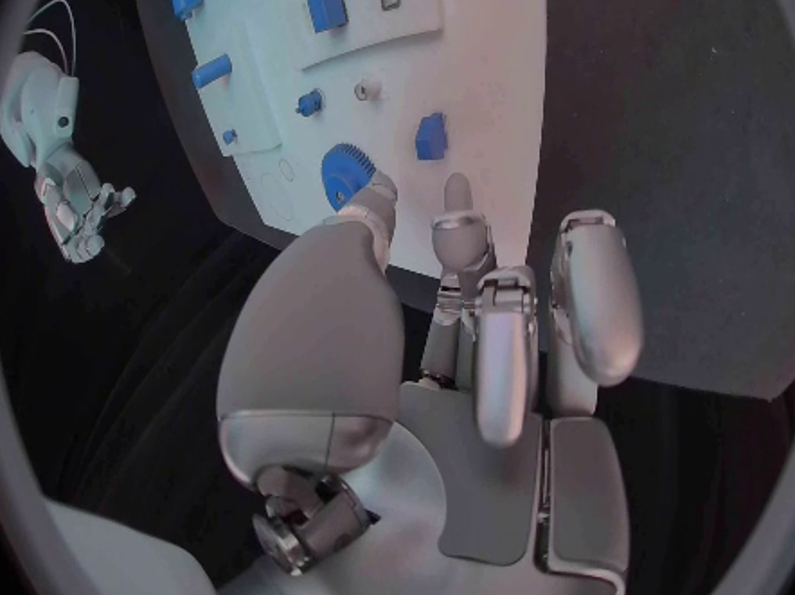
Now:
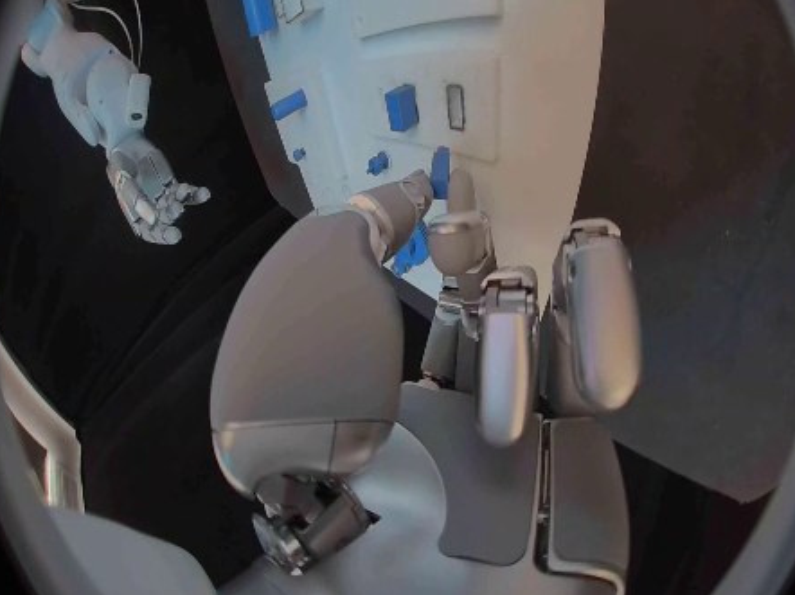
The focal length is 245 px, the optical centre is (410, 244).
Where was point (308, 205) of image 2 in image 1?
[251, 209]
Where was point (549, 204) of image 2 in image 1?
[514, 63]
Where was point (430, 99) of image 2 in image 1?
out of view
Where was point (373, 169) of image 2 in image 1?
[303, 109]
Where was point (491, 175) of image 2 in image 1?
[439, 53]
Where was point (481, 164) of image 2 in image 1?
[424, 45]
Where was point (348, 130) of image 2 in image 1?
[276, 82]
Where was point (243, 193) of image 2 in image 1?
[192, 227]
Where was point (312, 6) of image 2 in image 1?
out of view
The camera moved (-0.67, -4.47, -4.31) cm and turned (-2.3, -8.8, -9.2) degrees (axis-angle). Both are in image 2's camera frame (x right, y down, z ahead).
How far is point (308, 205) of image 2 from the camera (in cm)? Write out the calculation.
In image 1: (251, 209)
Lens distortion: too large to triangulate
Depth by eye: about 43.1 cm
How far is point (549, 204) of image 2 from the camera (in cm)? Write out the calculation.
In image 1: (514, 63)
Lens distortion: too large to triangulate
Depth by eye: about 13.0 cm
